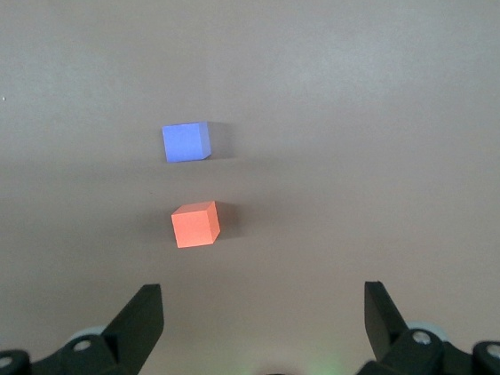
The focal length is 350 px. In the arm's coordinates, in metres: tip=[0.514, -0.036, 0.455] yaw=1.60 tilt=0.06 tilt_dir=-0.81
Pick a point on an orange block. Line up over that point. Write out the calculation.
Orange block: at (196, 223)
Spot straight below the gripper: (288, 156)
Gap right in the picture ≈ -0.156 m
Gap up in the picture ≈ -0.102 m
Picture right, in the arm's axes = (cos(yaw), sin(yaw)) = (cos(1.60), sin(1.60)) = (-0.029, 1.000)
Picture up, in the arm's axes = (-sin(yaw), cos(yaw)) = (-1.000, -0.029)
Move = gap right × picture right + gap up × picture up = -0.156 × (-0.029, 1.000) + (-0.102) × (-1.000, -0.029) = (0.107, -0.153) m
Goal = tip + move = (0.514, -0.036) + (0.107, -0.153) = (0.621, -0.189) m
Length of the move = √(0.107² + (-0.153)²) = 0.187 m
Already lined up (within 0.02 m)? 0.187 ≥ 0.02, so no
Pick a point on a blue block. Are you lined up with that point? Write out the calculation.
Blue block: at (186, 139)
Spot straight below the gripper: (288, 156)
Gap right in the picture ≈ -0.162 m
Gap up in the picture ≈ 0.039 m
Picture right, in the arm's axes = (cos(yaw), sin(yaw)) = (cos(1.60), sin(1.60)) = (-0.029, 1.000)
Picture up, in the arm's axes = (-sin(yaw), cos(yaw)) = (-1.000, -0.029)
Move = gap right × picture right + gap up × picture up = -0.162 × (-0.029, 1.000) + 0.039 × (-1.000, -0.029) = (-0.034, -0.163) m
Goal = tip + move = (0.514, -0.036) + (-0.034, -0.163) = (0.480, -0.199) m
Length of the move = √((-0.034)² + (-0.163)²) = 0.167 m
Lined up (within 0.02 m)? 0.167 ≥ 0.02, so no
